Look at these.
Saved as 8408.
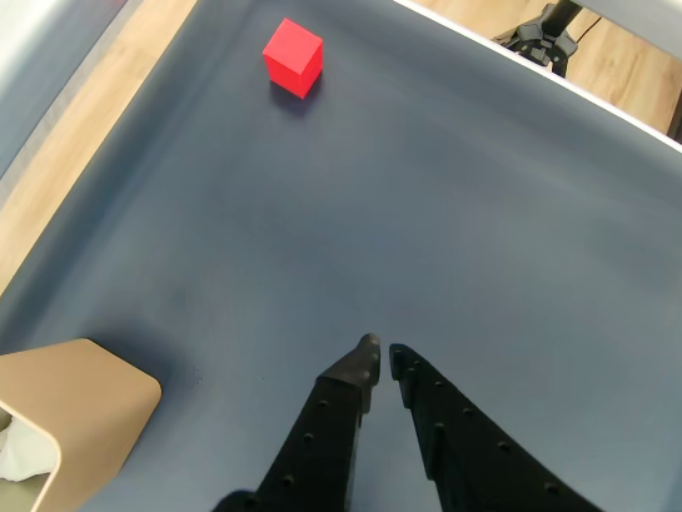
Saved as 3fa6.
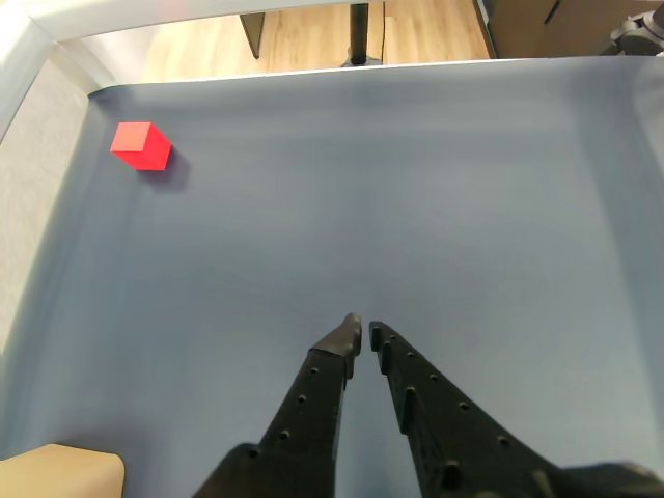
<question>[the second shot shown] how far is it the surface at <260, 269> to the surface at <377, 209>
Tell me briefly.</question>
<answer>Somewhere around 111 mm.</answer>
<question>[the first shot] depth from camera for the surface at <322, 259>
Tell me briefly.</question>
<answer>Estimated at 187 mm.</answer>
